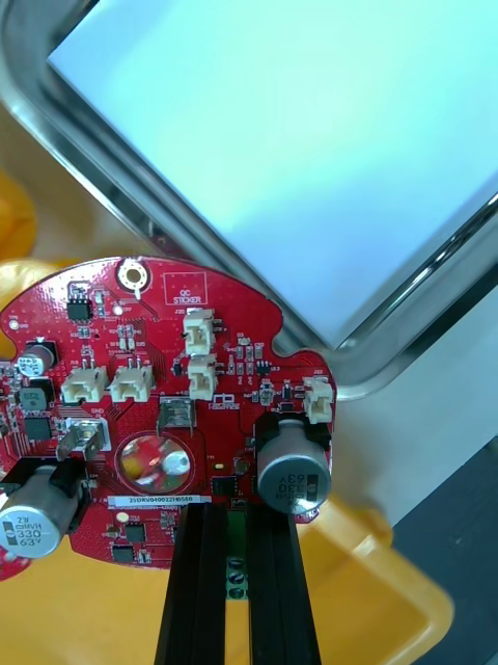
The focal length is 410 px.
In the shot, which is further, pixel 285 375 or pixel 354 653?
pixel 354 653

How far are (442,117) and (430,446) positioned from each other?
207 millimetres

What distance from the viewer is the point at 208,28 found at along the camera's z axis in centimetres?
19.7

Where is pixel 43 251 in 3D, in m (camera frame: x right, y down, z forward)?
(-0.108, -0.039, 0.222)

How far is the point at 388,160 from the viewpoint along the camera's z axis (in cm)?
22.4

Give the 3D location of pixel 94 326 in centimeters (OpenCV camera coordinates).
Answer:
(-3.5, 0.1, 9.8)

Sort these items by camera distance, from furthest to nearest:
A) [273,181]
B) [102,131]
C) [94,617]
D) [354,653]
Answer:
[354,653] → [94,617] → [273,181] → [102,131]

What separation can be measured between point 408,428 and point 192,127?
0.753 feet

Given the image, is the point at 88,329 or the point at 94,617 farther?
the point at 94,617

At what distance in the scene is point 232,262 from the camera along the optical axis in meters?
0.22

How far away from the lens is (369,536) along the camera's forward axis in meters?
0.28

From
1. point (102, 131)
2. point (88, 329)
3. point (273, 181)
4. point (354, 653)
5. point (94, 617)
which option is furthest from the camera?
point (354, 653)

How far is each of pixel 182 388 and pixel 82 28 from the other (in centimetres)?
18.9

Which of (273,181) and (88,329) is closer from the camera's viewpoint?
(88,329)

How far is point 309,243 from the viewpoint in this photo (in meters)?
0.23

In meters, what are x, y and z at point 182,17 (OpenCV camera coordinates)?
(-0.028, -0.148, 0.195)

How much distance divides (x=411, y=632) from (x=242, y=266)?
31.4cm

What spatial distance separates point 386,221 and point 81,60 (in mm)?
178

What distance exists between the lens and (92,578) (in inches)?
10.68

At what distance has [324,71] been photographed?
0.682 ft

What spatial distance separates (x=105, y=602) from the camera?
0.28 m

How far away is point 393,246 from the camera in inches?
9.33

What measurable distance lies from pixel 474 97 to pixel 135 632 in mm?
406
